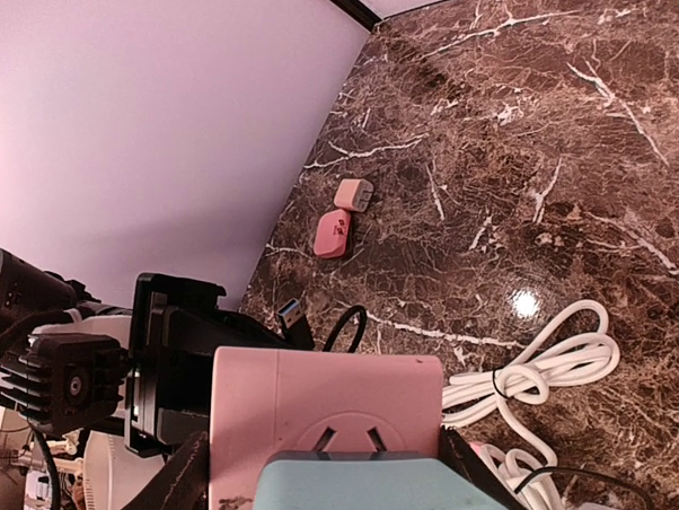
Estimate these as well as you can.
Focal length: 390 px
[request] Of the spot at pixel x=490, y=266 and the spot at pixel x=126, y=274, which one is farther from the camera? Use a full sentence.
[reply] Seen from the camera, of the spot at pixel x=126, y=274 and the spot at pixel x=490, y=266 the further one is the spot at pixel x=126, y=274.
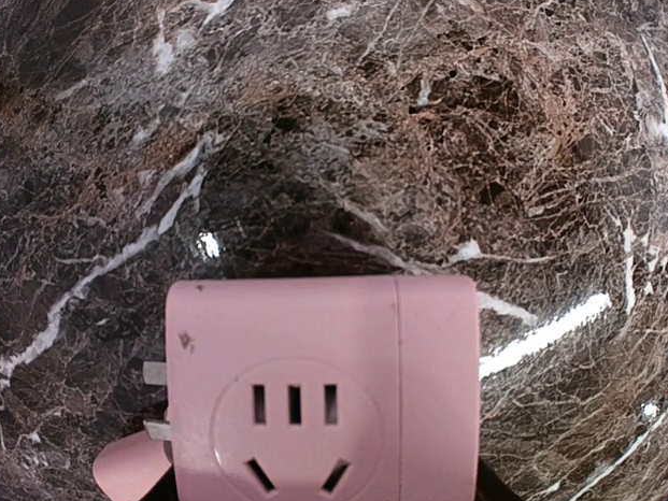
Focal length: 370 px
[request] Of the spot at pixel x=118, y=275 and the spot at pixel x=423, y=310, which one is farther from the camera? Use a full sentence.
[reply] Seen from the camera, of the spot at pixel x=423, y=310 and the spot at pixel x=118, y=275 the further one is the spot at pixel x=118, y=275.
